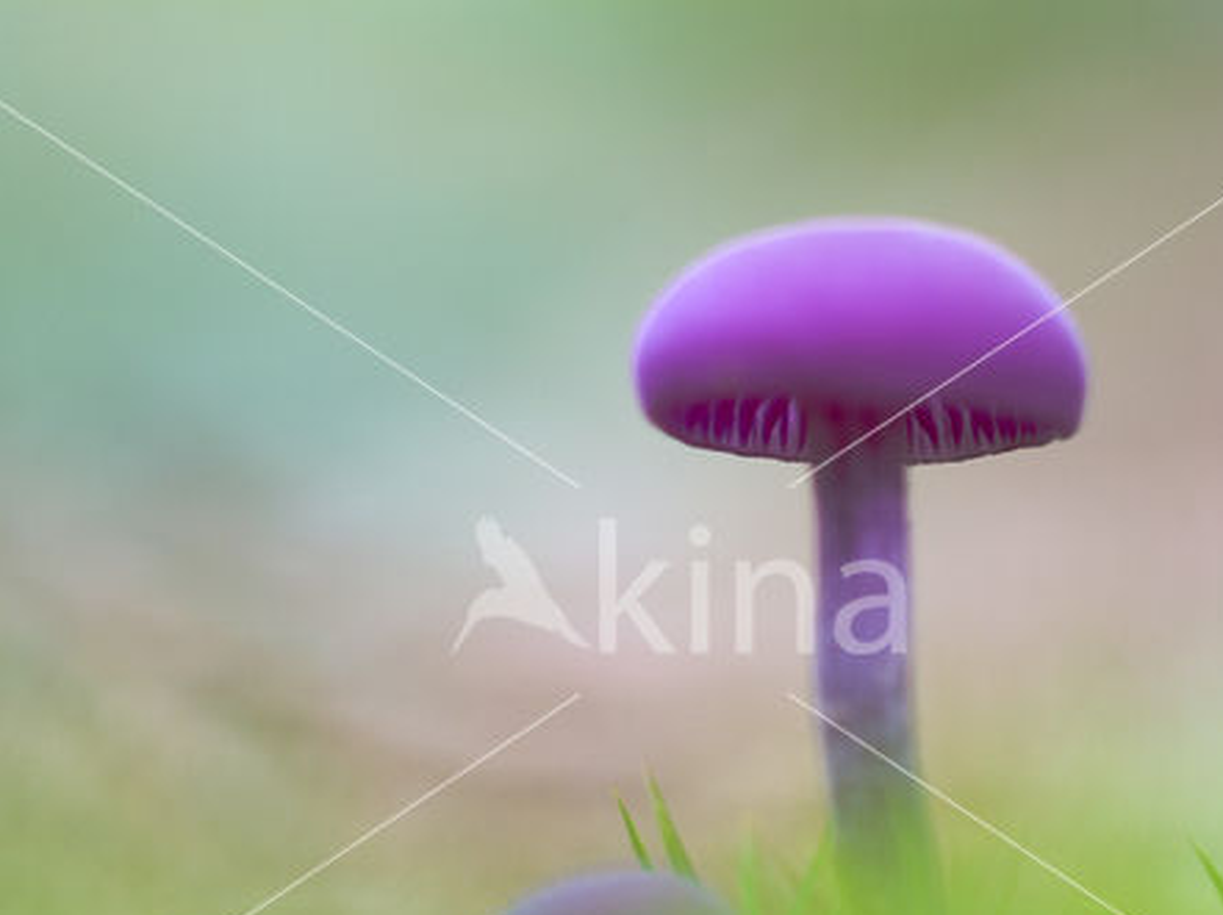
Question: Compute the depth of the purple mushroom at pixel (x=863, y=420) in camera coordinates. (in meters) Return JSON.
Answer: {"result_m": 0.126}

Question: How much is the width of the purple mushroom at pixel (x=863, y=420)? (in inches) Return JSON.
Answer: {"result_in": 0.9}

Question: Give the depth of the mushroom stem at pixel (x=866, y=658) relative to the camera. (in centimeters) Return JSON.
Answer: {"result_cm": 12.5}

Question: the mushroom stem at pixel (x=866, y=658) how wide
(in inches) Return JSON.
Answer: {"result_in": 0.2}

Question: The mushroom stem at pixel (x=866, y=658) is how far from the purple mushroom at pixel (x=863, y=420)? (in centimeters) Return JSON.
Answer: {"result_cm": 1.5}

